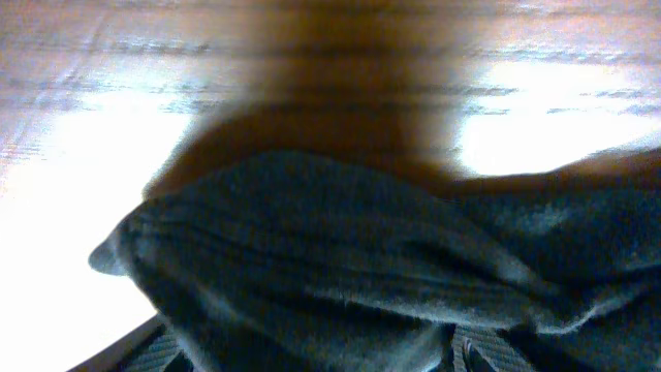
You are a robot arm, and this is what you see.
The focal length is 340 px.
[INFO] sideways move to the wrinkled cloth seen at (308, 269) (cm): 0.4 left
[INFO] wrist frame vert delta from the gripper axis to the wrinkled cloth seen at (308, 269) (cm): 2.2 up
